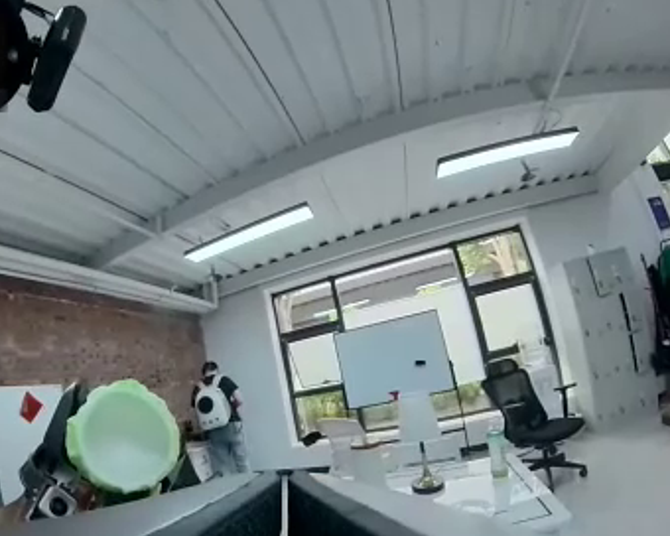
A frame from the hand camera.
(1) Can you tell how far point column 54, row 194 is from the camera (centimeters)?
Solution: 163.1 centimeters
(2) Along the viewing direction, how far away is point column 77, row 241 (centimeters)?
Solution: 221.3 centimeters
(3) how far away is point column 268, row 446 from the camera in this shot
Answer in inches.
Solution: 136.1 inches
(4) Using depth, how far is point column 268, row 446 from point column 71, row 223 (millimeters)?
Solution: 3487 millimeters
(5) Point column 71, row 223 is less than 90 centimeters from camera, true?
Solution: No
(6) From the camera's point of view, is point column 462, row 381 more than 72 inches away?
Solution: Yes
